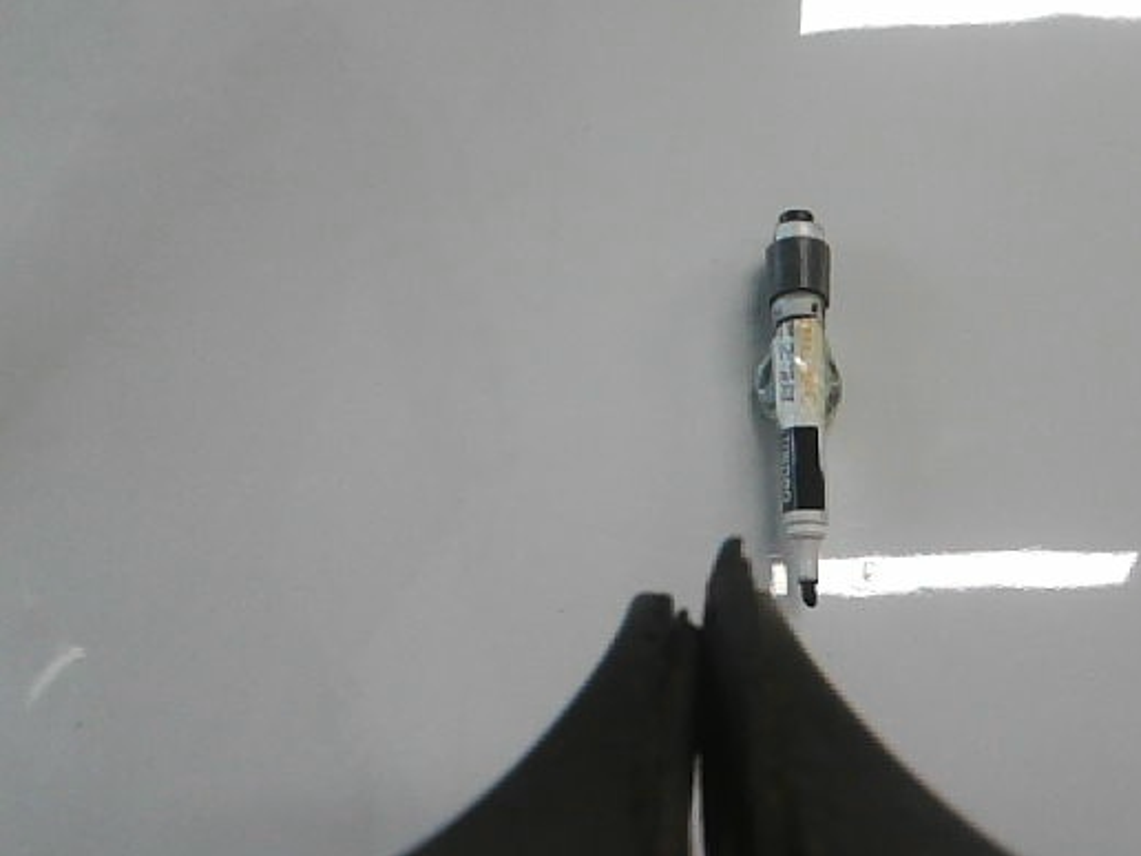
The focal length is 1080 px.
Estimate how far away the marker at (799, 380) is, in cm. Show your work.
True size ≈ 12.4 cm
Endpoints: (799, 211), (799, 587)
Size in the image = 587 - 211 = 376 px
Distance from the camera = focal length × true size / size in the image = 1080 × 12.4 / 376 = 35.6 cm
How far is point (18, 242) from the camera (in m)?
0.387
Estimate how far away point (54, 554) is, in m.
0.369
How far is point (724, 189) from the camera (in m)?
0.393
